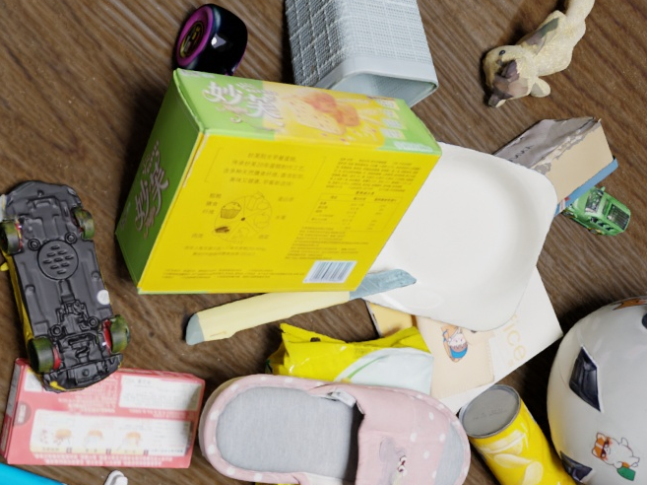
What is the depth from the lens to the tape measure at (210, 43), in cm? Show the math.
Opposite edges: (175, 41), (247, 41)
Real size across the view ≈ 5.5 cm
Size in pixels = 247 − 175 = 72 px
Focal length ≈ 900 px
Depth = focal length × real size / size in pixels = 900 × 5.5 / 72 = 68.8 cm
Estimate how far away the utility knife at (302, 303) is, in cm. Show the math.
Opposite edges: (184, 333), (406, 271)
Real size across the view ≈ 19.7 cm
Size in pixels = √((406 − 184)² + (333 − 271)²) = 230 px
Depth = focal length × real size / size in pixels = 900 × 19.7 / 230 = 77.1 cm
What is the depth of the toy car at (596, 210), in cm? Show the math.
Opposite edges: (578, 197), (623, 232)
Real size across the view ≈ 6.1 cm
Size in pixels = √((623 − 578)² + (232 − 197)²) = 57 px
Depth = focal length × real size / size in pixels = 900 × 6.1 / 57 = 96.3 cm
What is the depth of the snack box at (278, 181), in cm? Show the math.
Opposite edges: (132, 179), (427, 177)
Real size across the view ≈ 22.5 cm
Size in pixels = √((427 − 132)² + (179 − 177)²) = 295 px
Depth = focal length × real size / size in pixels = 900 × 22.5 / 295 = 68.6 cm
